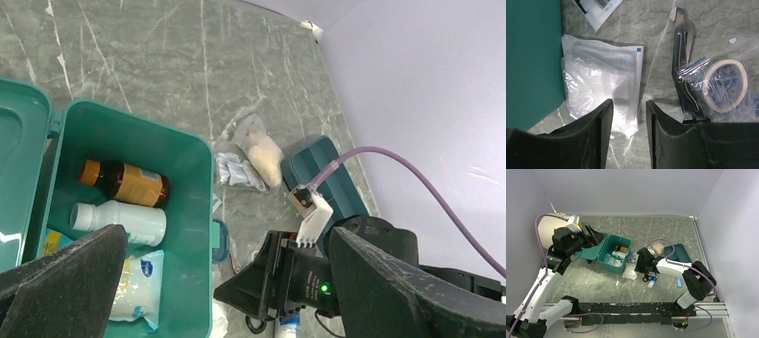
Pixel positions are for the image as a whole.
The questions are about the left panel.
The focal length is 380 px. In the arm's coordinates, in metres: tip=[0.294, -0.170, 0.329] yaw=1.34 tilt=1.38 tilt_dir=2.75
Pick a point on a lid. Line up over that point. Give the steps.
Lid: pixel (227, 234)
Where the gripper would land: (51, 315)
Offset right in the picture ≈ 0.141 m
Offset up in the picture ≈ 0.088 m
Picture right, in the arm's axes = (cos(yaw), sin(yaw)) = (cos(1.34), sin(1.34)) = (0.229, 0.973)
Picture up, in the arm's axes = (-sin(yaw), cos(yaw)) = (-0.973, 0.229)
Move = offset right × picture right + offset up × picture up = 0.141 × (0.229, 0.973) + 0.088 × (-0.973, 0.229) = (-0.053, 0.157) m
New position = tip + move = (0.294, -0.170) + (-0.053, 0.157) = (0.241, -0.013) m
Length of the move = √((-0.053)² + 0.157²) = 0.166 m
Lined up before moving (within 0.02 m)? 0.166 ≥ 0.02, so no
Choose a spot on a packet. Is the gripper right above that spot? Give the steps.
Packet: pixel (134, 287)
Where the gripper would land: (51, 315)
Offset right in the picture ≈ 0.071 m
Offset up in the picture ≈ 0.032 m
Picture right, in the arm's axes = (cos(yaw), sin(yaw)) = (cos(1.34), sin(1.34)) = (0.229, 0.973)
Picture up, in the arm's axes = (-sin(yaw), cos(yaw)) = (-0.973, 0.229)
Move = offset right × picture right + offset up × picture up = 0.071 × (0.229, 0.973) + 0.032 × (-0.973, 0.229) = (-0.015, 0.076) m
New position = tip + move = (0.294, -0.170) + (-0.015, 0.076) = (0.279, -0.094) m
Length of the move = √((-0.015)² + 0.076²) = 0.077 m
Lined up (within 0.02 m)? 0.077 ≥ 0.02, so no
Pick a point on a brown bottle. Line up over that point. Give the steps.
Brown bottle: pixel (127, 183)
Where the gripper would land: (51, 315)
Offset right in the picture ≈ 0.042 m
Offset up in the picture ≈ 0.142 m
Picture right, in the arm's axes = (cos(yaw), sin(yaw)) = (cos(1.34), sin(1.34)) = (0.229, 0.973)
Picture up, in the arm's axes = (-sin(yaw), cos(yaw)) = (-0.973, 0.229)
Move = offset right × picture right + offset up × picture up = 0.042 × (0.229, 0.973) + 0.142 × (-0.973, 0.229) = (-0.129, 0.073) m
New position = tip + move = (0.294, -0.170) + (-0.129, 0.073) = (0.165, -0.097) m
Length of the move = √((-0.129)² + 0.073²) = 0.148 m
Lined up before moving (within 0.02 m)? 0.148 ≥ 0.02, so no
